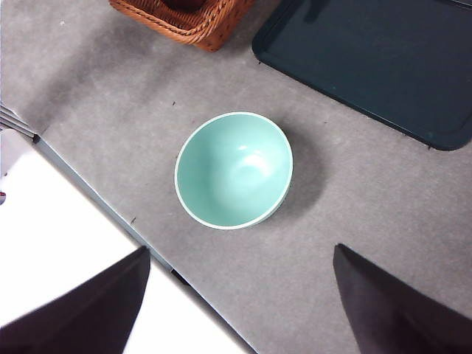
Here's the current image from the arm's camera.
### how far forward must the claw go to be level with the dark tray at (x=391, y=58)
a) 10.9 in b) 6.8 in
a

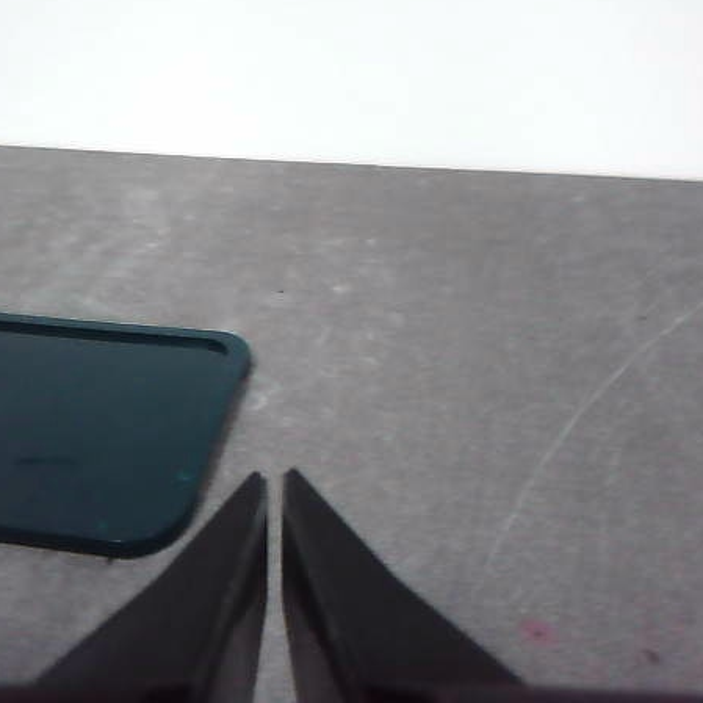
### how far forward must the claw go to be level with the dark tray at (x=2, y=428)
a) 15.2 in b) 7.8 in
b

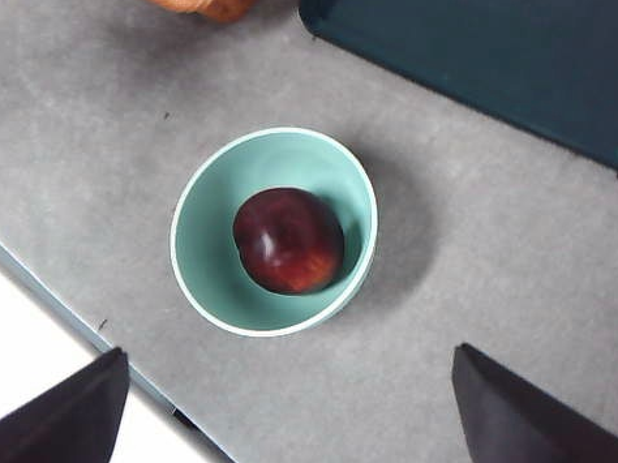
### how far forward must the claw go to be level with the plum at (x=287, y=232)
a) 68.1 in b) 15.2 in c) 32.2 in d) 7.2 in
d

